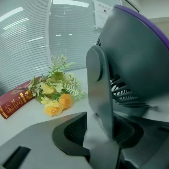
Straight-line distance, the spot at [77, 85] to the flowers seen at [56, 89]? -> about 60 millimetres
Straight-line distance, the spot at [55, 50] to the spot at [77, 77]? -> about 416 millimetres
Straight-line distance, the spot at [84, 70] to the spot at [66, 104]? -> about 451 millimetres
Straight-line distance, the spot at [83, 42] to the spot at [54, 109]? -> about 708 millimetres
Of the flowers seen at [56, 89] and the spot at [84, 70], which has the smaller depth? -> the flowers seen at [56, 89]
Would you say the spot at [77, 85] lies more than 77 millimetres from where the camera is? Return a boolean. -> true
